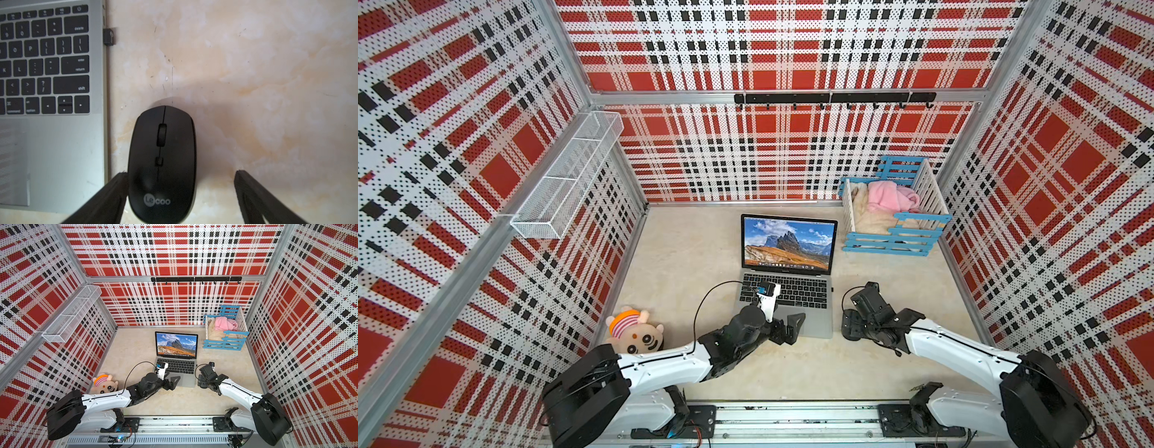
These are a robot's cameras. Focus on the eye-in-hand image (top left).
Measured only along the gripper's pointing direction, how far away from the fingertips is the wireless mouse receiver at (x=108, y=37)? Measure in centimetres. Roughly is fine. Roughly 8 cm
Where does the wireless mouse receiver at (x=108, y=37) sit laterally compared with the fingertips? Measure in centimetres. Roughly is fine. Left 8 cm
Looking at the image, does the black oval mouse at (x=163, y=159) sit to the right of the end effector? No
